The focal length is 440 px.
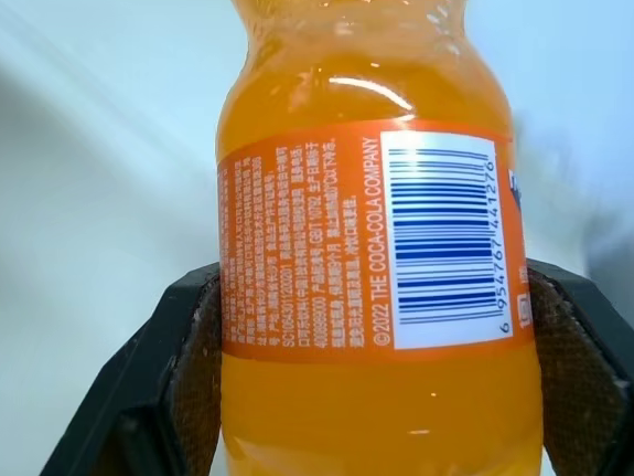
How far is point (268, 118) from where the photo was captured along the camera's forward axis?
7.3 centimetres

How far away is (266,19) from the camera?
3.32 inches

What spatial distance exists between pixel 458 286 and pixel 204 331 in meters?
0.042

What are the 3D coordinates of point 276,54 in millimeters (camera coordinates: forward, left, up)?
(79, 7, 33)

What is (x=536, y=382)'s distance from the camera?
7.4 centimetres

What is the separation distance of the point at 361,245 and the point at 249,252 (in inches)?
0.77

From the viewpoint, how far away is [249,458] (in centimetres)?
7.3

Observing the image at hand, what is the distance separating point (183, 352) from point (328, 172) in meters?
0.035

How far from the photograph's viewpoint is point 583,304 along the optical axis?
0.072m

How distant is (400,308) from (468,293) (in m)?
0.011

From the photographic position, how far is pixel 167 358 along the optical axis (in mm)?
64

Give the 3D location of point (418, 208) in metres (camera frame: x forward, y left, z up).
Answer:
(0.066, -0.015, 0.005)

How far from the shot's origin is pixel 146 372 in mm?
62

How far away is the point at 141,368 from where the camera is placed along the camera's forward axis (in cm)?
6.3

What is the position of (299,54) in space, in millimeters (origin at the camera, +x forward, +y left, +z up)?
(74, 3, 32)

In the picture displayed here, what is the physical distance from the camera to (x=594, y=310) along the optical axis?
0.070 meters

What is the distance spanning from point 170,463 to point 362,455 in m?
0.027

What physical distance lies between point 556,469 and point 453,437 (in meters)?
0.025
